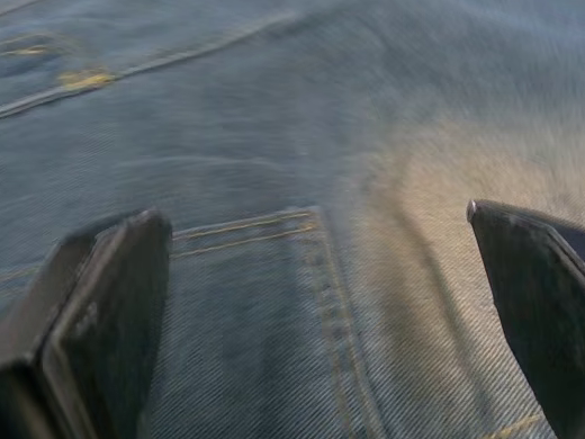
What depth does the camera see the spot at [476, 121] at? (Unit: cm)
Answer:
16.9 centimeters
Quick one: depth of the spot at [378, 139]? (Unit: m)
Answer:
0.171 meters
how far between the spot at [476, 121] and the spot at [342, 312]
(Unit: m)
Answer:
0.092 meters
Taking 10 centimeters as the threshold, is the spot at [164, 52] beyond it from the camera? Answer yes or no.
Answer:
yes
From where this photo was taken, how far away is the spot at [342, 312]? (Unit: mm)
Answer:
136 millimeters
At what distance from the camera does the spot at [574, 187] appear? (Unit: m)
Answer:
0.151 meters
